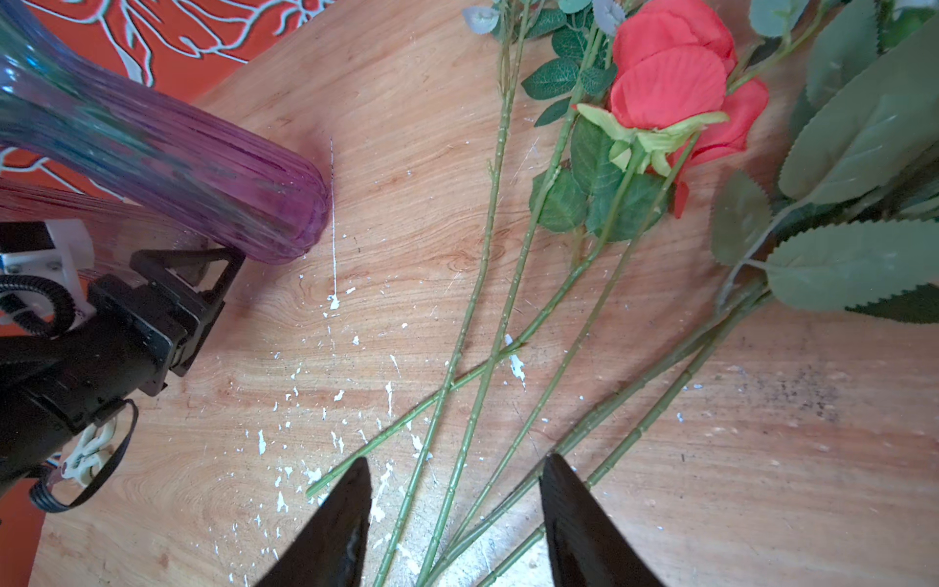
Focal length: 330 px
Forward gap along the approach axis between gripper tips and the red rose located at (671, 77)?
12 cm

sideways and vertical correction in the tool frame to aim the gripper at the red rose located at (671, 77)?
11 cm right / 10 cm up

